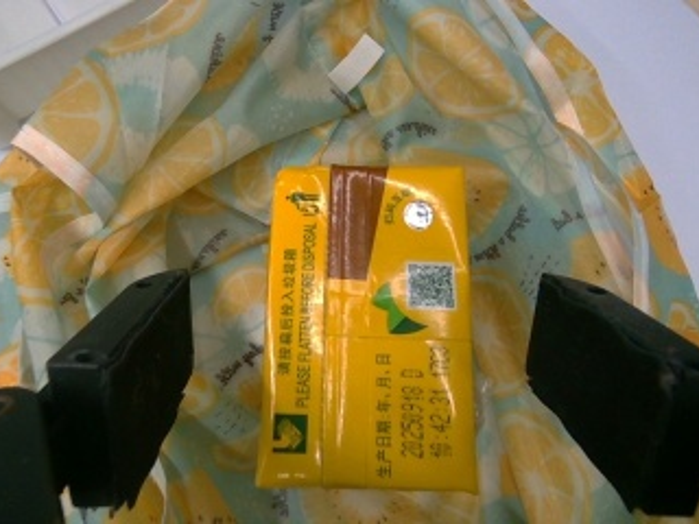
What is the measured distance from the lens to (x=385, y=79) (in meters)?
0.183

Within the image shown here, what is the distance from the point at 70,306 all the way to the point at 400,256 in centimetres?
10.8

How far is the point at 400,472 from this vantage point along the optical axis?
0.085m

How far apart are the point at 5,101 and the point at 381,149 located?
156 mm

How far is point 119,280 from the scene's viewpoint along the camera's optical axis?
0.153m

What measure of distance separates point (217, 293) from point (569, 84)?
0.163 m

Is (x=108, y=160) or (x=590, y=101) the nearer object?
(x=108, y=160)

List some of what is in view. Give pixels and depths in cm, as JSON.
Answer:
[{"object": "yellow rectangular drink carton", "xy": [365, 328], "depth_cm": 9.1}]

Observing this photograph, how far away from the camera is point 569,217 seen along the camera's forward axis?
18.7 cm

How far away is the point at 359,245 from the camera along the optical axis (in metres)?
0.096

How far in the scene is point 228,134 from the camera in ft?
0.529

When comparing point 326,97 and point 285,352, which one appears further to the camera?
point 326,97

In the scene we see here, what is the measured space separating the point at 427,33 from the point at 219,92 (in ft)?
0.252

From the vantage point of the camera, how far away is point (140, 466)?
7.2 cm

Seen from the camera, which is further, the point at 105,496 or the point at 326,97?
the point at 326,97

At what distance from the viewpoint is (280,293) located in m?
0.092

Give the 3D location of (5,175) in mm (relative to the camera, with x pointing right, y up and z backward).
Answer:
(-134, 34, -175)

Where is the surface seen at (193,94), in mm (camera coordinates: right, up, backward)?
(-51, 54, -151)
